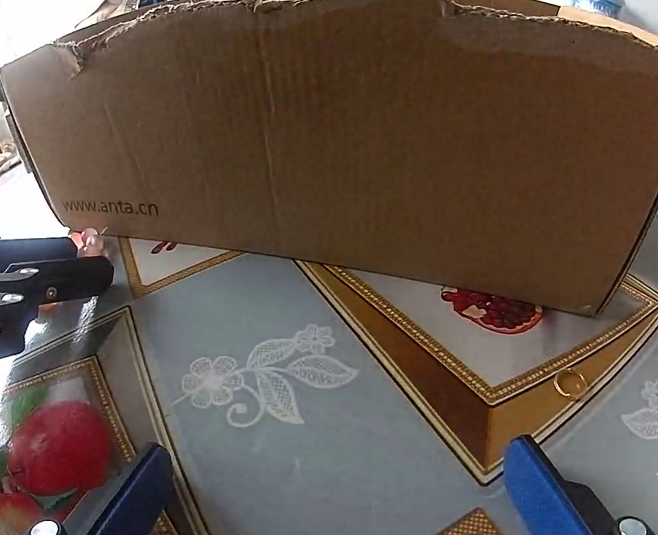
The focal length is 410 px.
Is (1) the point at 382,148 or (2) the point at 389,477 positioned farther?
(1) the point at 382,148

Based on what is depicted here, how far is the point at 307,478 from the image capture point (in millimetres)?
104

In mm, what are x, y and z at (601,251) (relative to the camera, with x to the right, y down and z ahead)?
(95, -9, 122)

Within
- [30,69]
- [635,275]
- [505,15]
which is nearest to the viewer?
[505,15]

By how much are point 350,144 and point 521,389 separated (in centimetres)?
9.8

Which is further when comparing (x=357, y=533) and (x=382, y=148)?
(x=382, y=148)

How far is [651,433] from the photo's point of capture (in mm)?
100

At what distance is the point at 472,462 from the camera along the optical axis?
4.10 inches

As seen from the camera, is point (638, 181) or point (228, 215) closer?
point (638, 181)

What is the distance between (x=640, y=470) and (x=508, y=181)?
0.342ft

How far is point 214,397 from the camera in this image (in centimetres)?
12.6

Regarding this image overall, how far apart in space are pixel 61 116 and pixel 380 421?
18.0 cm

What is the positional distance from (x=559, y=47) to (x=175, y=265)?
0.561ft

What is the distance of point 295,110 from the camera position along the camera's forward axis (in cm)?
12.4

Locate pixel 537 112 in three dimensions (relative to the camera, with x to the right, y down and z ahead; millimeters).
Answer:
(58, -46, 101)

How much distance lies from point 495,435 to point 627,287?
0.359 ft

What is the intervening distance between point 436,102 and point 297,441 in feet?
0.35

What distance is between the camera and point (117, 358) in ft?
0.46

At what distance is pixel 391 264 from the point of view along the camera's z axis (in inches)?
6.18

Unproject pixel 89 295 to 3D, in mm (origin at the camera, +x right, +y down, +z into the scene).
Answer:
(-103, 8, 154)

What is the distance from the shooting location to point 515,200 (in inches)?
4.81

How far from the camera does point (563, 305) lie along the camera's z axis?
143 millimetres

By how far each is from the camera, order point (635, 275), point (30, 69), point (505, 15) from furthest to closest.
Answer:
point (635, 275) → point (30, 69) → point (505, 15)
